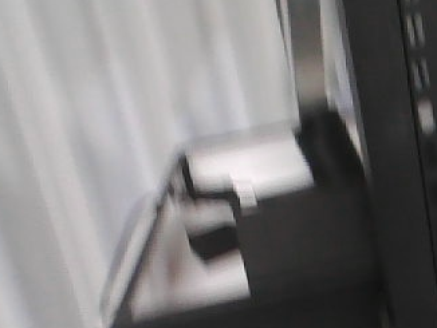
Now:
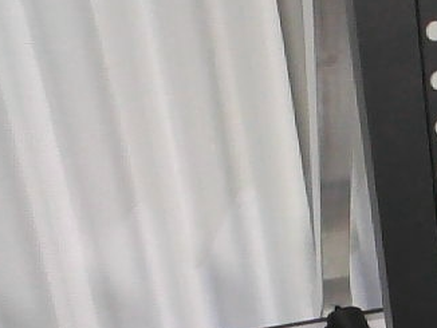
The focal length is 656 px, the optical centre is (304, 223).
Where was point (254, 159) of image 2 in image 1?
[226, 4]
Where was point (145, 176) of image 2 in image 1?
[116, 27]
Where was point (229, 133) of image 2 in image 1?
out of view
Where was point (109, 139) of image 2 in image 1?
out of view
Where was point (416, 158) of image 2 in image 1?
out of view
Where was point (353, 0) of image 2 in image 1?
out of view
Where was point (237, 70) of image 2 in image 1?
out of view
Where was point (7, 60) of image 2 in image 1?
out of view
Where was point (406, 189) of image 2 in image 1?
out of view
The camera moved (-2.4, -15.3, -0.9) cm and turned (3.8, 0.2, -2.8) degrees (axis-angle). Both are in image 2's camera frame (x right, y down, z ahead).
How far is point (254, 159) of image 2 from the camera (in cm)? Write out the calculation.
Match in image 1: (226, 4)
Lens distortion: small
With the camera's turn undone = (226, 4) rotated by (-3.8, -0.2, 2.8) degrees = (235, 48)
Shift in y = 48 - 159 = -111 px
Pixels from centre = 48 - 223 = -175 px
Depth = (focal length · move down - pixels from centre · move ahead) / shift = (656 · (-15.3) - (-175) · (-0.9)) / (-111) = (-10036.8 - 157.5) / (-111) = -10194.3 / (-111) = 91.8 cm
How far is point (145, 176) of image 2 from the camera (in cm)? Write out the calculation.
Match in image 1: (116, 27)
Lens distortion: small
With the camera's turn undone = (116, 27) rotated by (-3.8, -0.2, 2.8) degrees = (125, 65)
Shift in y = 65 - 176 = -111 px
Pixels from centre = 65 - 223 = -158 px
Depth = (focal length · move down - pixels from centre · move ahead) / shift = (656 · (-15.3) - (-158) · (-0.9)) / (-111) = (-10036.8 - 142.2) / (-111) = -10179 / (-111) = 91.7 cm
